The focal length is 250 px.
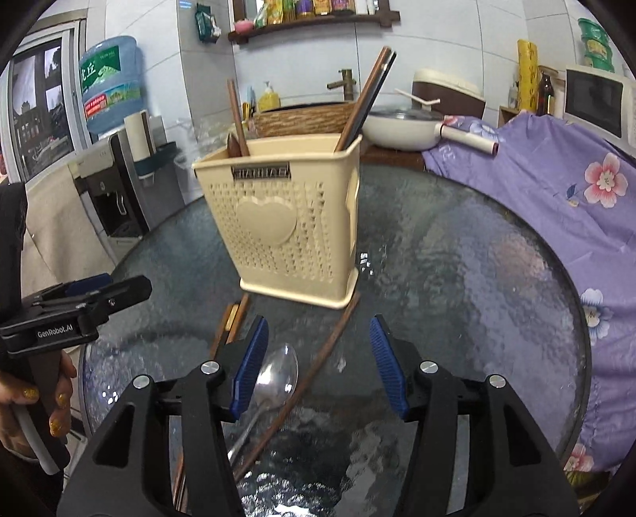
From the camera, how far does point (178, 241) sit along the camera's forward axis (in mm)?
394

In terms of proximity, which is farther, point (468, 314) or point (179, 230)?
point (179, 230)

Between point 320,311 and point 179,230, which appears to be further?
point 179,230

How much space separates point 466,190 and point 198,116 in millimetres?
932

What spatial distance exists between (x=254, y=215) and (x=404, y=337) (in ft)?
0.578

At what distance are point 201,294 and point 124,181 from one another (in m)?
0.696

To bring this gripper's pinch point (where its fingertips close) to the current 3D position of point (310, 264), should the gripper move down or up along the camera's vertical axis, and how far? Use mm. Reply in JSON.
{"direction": "up", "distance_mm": 30}

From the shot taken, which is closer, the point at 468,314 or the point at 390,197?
the point at 468,314

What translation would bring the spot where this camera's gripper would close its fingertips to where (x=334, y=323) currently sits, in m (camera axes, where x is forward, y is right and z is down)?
(0.106, 0.015, 0.029)

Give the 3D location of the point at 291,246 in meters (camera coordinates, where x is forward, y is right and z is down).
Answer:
(0.215, -0.022, -0.009)

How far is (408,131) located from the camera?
1.976 feet

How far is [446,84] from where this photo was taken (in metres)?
0.624

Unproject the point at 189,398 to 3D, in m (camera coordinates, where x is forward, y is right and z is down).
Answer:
(0.058, -0.039, 0.043)

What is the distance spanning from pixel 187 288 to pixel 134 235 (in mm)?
743

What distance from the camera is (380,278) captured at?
0.278 m

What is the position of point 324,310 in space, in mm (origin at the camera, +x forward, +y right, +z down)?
(249, 7, 55)

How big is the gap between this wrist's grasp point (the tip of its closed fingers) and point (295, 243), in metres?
0.097

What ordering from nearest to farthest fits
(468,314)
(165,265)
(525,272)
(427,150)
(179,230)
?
(468,314) → (525,272) → (165,265) → (179,230) → (427,150)

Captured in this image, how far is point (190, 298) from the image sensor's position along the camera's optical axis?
11.01 inches

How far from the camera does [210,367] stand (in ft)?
0.243

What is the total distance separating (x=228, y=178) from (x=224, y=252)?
0.616 ft

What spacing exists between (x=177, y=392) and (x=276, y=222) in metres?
0.154

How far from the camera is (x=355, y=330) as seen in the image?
0.227m

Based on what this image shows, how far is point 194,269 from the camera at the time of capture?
32.5cm

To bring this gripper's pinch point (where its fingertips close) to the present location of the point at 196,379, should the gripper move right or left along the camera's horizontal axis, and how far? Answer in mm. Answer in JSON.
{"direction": "left", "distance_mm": 41}

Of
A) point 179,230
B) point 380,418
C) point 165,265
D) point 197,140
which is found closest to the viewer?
point 380,418

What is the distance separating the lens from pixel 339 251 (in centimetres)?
20.4
